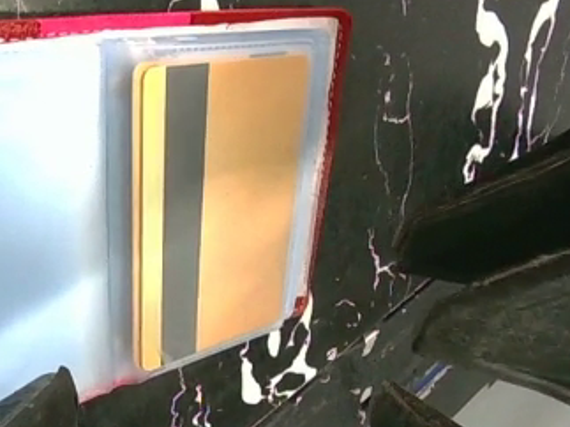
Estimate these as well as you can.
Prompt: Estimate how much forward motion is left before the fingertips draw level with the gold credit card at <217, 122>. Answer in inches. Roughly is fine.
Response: The gold credit card at <217, 122>: 3in.

